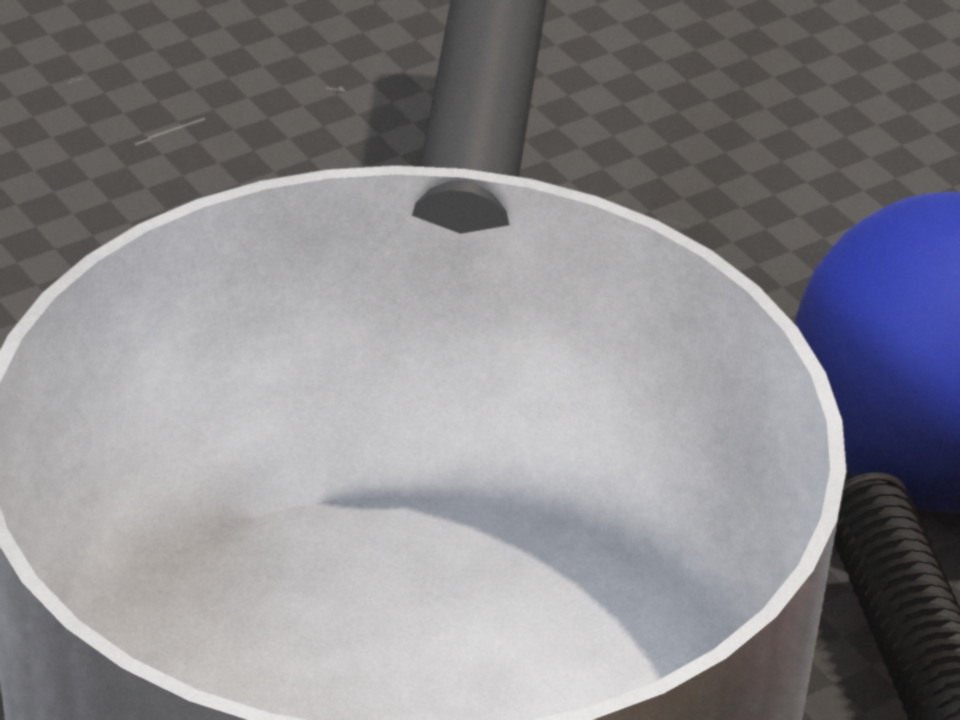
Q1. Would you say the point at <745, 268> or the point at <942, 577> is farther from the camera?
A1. the point at <745, 268>

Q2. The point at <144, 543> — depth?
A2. 0.747 meters

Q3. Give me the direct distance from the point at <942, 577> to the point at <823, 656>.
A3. 0.039 meters

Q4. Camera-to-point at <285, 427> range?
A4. 0.753 meters

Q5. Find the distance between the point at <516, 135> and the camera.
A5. 0.733 meters

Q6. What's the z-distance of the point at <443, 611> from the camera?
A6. 0.744 meters

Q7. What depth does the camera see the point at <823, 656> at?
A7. 0.743 meters

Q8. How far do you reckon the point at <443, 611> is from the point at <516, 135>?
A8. 0.107 meters

